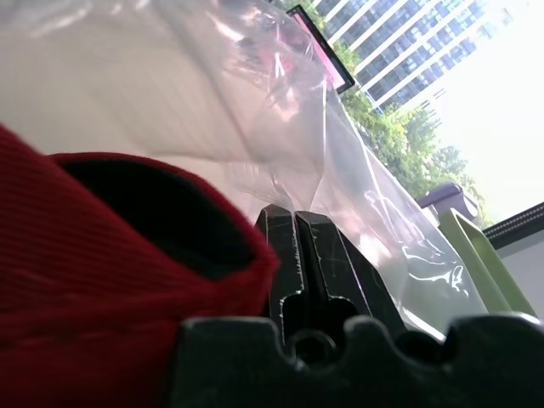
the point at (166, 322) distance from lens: 2.6 in.
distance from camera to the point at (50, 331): 2.4 in.
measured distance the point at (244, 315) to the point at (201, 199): 1.2 in.
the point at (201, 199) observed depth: 3.3 in.
